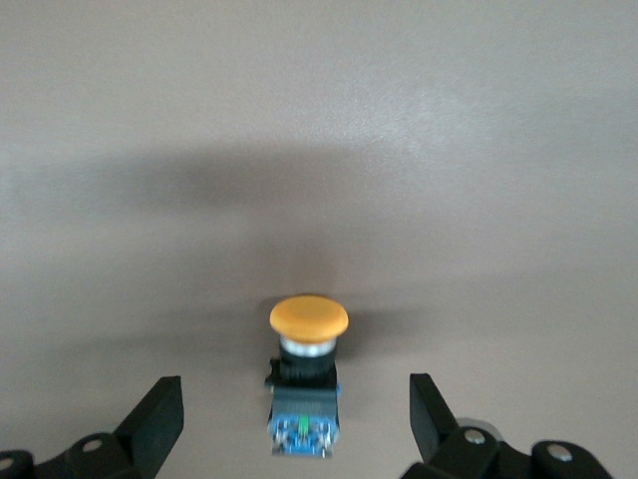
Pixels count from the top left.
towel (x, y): Towel not visible
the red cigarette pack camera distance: Not in the image
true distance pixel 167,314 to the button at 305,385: 8.7 cm
